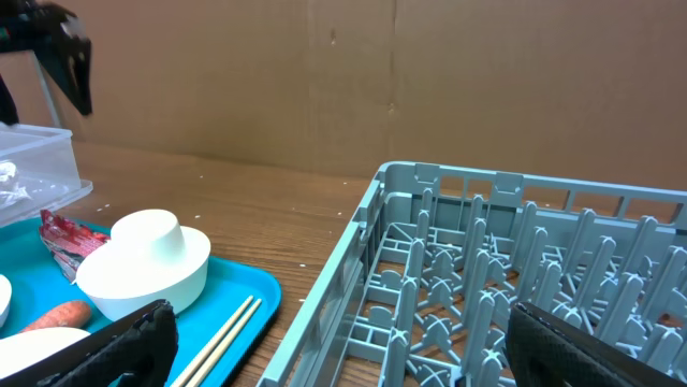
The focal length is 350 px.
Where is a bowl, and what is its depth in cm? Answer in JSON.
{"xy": [146, 268], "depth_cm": 31.9}
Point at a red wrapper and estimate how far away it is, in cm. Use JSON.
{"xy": [70, 240], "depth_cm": 41.3}
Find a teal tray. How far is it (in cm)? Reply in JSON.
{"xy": [41, 289], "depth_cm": 37.3}
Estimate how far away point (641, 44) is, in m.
0.444
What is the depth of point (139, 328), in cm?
7.8
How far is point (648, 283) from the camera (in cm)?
34.5
